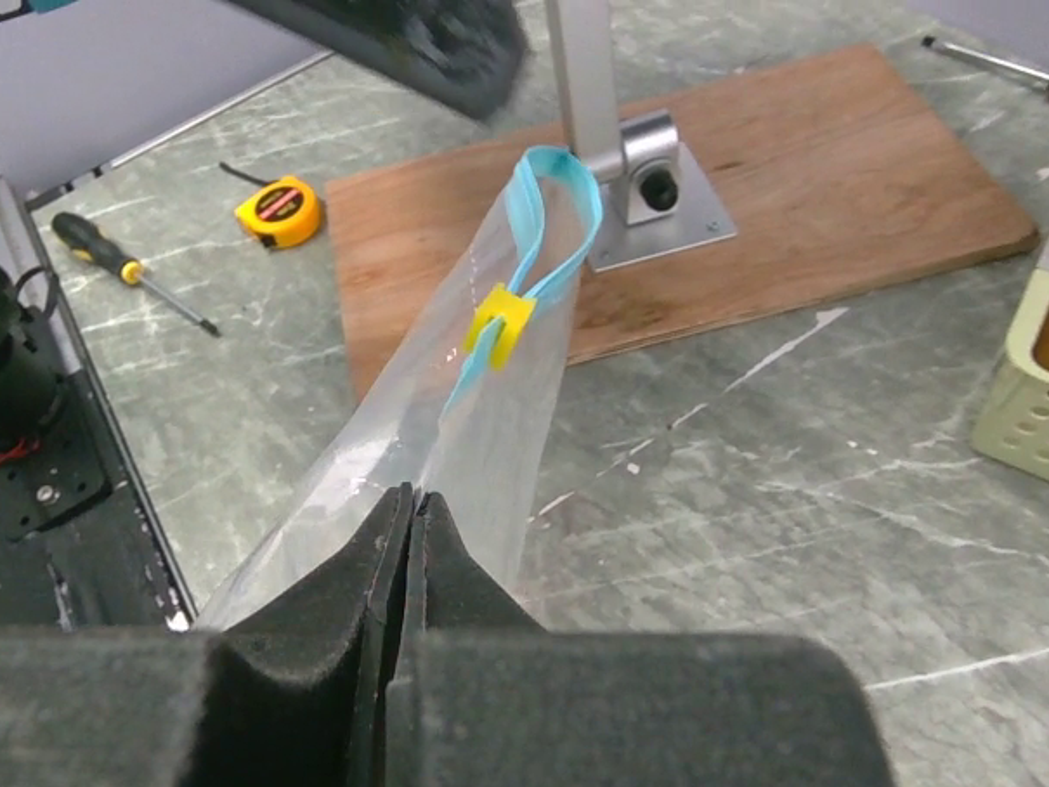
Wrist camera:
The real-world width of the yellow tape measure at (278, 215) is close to 5.8 centimeters.
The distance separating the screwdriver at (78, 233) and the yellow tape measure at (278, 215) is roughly 16.8 centimeters.
